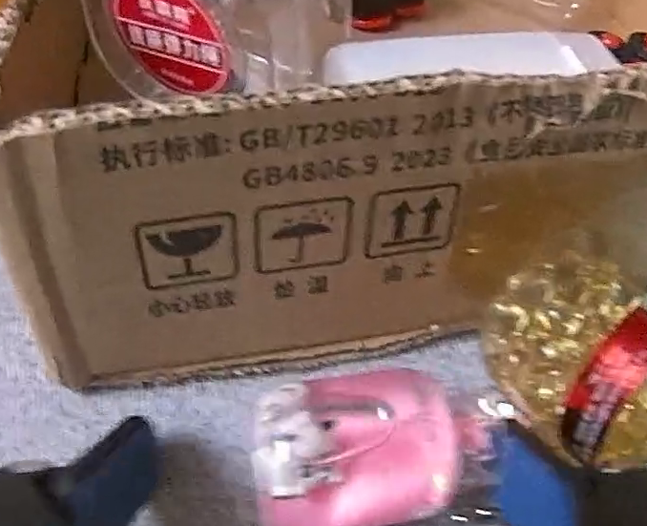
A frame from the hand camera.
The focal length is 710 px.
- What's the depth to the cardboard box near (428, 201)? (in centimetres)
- about 14.9 cm
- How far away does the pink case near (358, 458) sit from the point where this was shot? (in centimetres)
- about 13.7 cm
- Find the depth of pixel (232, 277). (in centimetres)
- about 15.1 cm
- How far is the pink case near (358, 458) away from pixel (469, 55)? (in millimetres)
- about 111 mm
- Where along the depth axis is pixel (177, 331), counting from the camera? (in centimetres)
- about 15.9 cm
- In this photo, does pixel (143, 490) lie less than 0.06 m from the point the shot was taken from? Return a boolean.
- false
